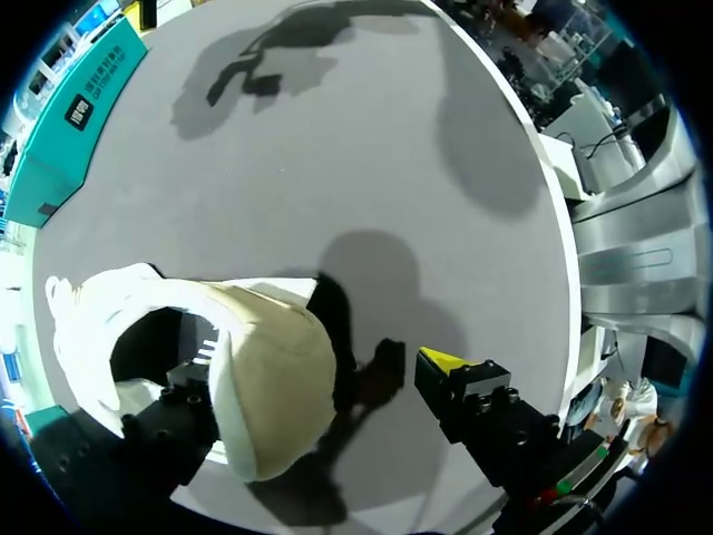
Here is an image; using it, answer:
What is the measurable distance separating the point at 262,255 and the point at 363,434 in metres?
0.160

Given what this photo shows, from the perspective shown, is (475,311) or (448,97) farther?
(448,97)

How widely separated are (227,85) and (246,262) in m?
0.209

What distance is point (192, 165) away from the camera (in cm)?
16.9

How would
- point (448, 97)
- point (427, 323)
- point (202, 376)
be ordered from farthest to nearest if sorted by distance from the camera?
point (448, 97) > point (427, 323) > point (202, 376)

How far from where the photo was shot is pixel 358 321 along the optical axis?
0.162 metres

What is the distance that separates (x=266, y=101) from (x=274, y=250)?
15.0 centimetres

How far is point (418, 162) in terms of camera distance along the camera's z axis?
6.94 inches

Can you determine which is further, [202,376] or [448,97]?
[448,97]

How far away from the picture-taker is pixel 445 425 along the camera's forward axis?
0.235ft

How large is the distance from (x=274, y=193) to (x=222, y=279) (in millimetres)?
77

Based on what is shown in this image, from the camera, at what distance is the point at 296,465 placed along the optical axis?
14.7 centimetres

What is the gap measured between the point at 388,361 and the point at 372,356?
13 millimetres

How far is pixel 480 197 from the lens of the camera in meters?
0.176

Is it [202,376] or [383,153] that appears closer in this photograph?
[202,376]

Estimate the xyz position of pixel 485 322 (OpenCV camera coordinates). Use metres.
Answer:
(0.113, 0.047, 0.165)

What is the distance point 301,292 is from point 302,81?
0.676 ft

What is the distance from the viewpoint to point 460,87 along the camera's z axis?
0.626 feet

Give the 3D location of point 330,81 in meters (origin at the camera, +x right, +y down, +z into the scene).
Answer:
(-0.017, -0.184, 0.183)

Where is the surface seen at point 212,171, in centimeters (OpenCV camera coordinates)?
(-11.8, -8.2, 16.9)

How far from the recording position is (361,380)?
0.517 ft

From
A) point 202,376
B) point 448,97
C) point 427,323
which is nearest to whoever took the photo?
point 202,376

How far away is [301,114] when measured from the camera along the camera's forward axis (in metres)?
0.177
